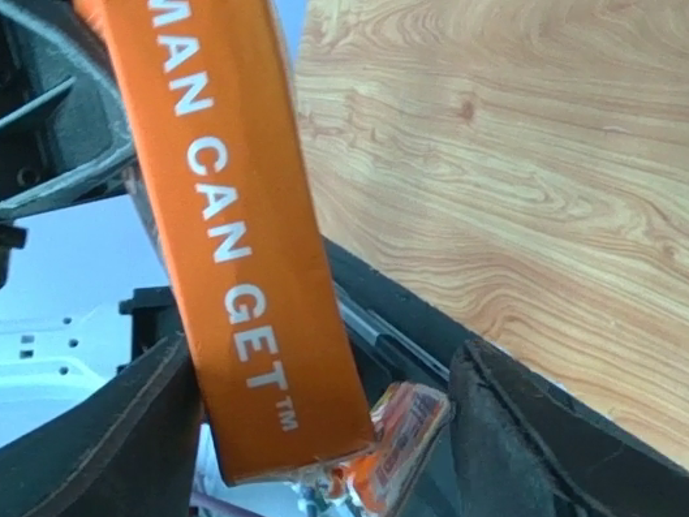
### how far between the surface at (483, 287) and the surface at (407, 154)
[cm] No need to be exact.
14 cm.

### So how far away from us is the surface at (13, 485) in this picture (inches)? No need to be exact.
3 in.

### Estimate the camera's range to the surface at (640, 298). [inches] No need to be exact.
14 in.

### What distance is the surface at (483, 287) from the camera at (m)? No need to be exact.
0.45 m.

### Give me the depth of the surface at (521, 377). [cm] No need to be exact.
12 cm.

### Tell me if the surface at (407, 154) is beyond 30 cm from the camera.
Yes.

